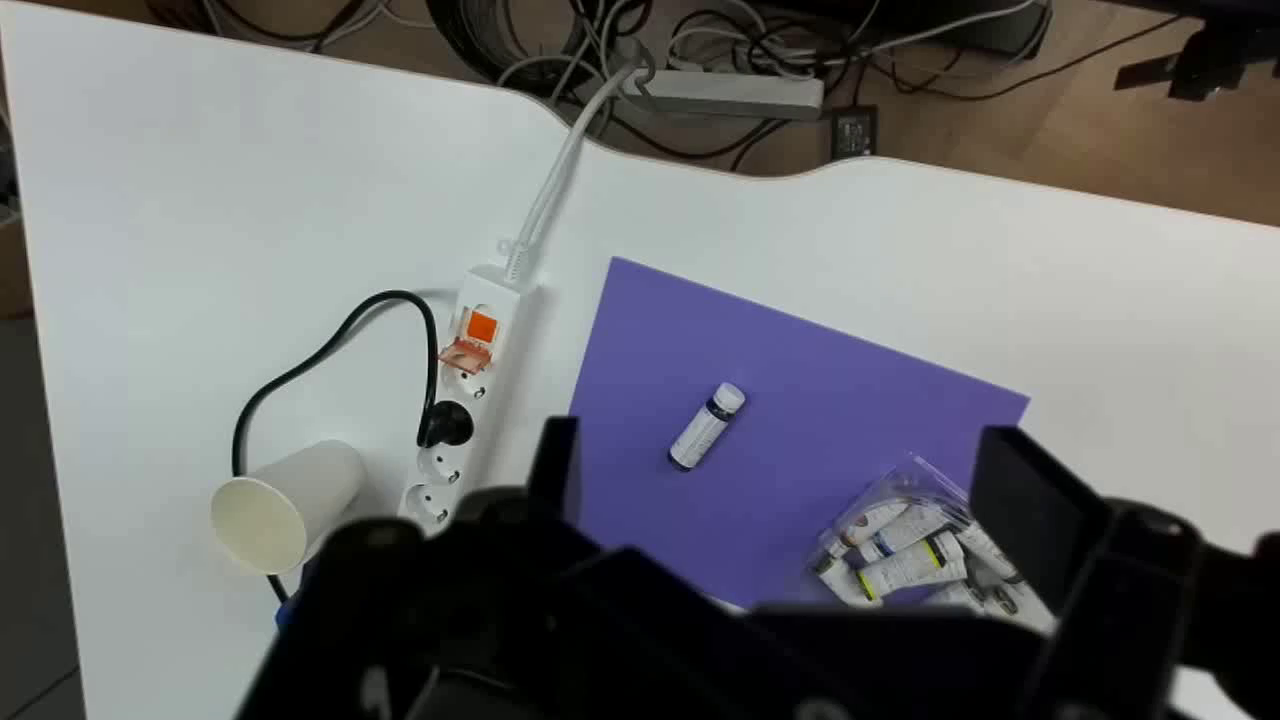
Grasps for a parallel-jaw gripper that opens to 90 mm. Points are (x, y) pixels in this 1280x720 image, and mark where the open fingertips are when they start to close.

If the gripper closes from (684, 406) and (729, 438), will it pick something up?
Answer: Yes

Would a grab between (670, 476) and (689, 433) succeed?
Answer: No

